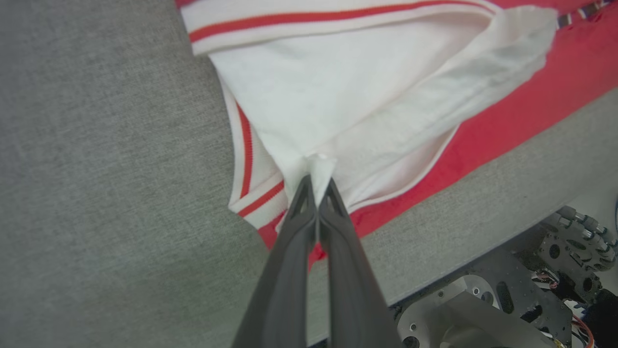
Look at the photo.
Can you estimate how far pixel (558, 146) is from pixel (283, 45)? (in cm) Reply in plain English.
Straight-line distance, pixel (283, 45) to pixel (558, 146): 19.1 cm.
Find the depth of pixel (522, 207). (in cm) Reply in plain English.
The camera is separated from pixel (522, 207) by 15.3 cm.
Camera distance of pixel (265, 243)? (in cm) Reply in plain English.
From where the picture was taken, pixel (265, 243) is about 12.1 cm away.
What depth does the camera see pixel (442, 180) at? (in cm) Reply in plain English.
The camera is separated from pixel (442, 180) by 13.4 cm.
